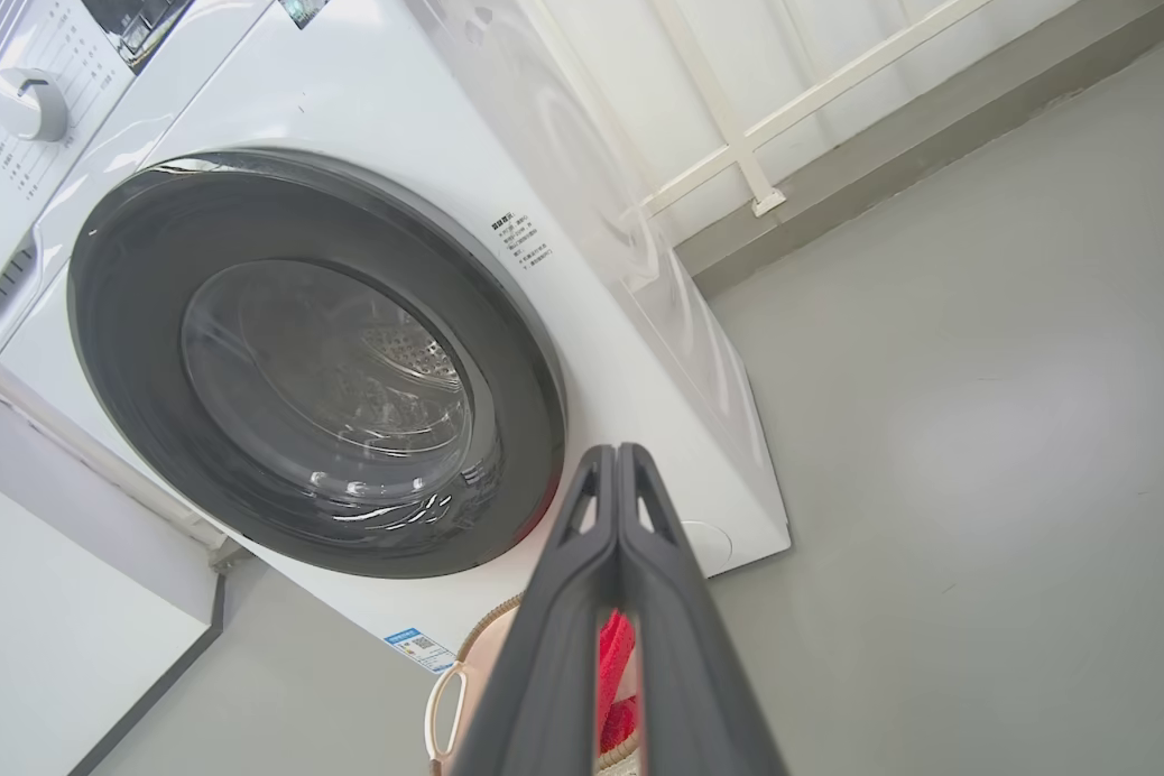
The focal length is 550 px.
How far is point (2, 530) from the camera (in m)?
1.510
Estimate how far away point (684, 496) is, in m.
0.606
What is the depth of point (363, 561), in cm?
67.2
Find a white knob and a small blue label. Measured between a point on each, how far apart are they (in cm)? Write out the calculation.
White knob: pixel (29, 101), depth: about 42.9 cm
Small blue label: pixel (413, 643), depth: about 83.6 cm
Gap across the image: about 63.0 cm
Depth gap = 83.6 - 42.9 = 40.7 cm
Total distance = sqrt(gap across the image^2 + depth gap^2) = sqrt(63.0^2 + 40.7^2) = 75.0 cm
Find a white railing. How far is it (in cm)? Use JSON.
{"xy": [931, 22], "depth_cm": 110.0}
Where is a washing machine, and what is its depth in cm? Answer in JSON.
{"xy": [288, 239], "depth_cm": 44.6}
